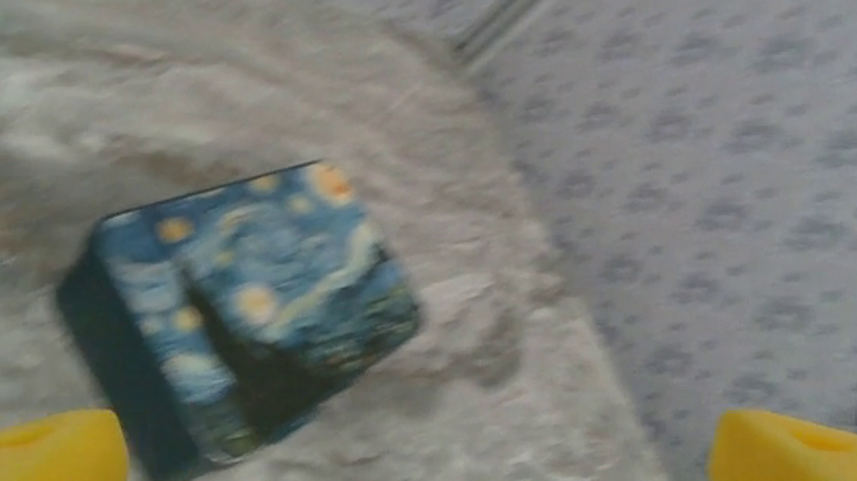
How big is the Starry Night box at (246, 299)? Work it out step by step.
Actual span: about 17.9 cm
Opposite edges: (98, 378), (376, 231)
Span in pixels = sqrt((376 - 98)^2 + (378 - 231)^2) = 314 px
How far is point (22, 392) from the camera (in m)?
0.293
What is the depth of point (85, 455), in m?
0.084
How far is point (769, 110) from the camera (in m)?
0.629
